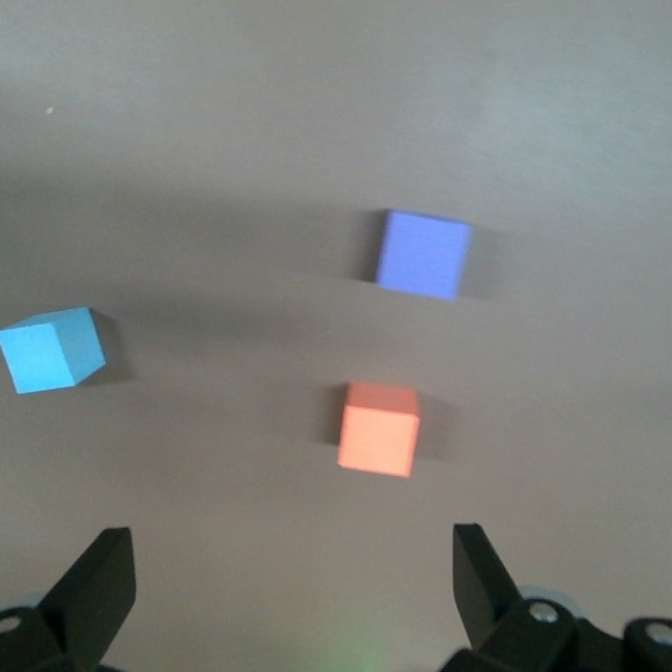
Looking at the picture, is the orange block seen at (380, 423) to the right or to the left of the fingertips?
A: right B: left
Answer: A
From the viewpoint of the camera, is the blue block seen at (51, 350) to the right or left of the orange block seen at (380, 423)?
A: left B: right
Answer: A
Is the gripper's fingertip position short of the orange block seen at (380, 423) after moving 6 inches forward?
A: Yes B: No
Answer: A
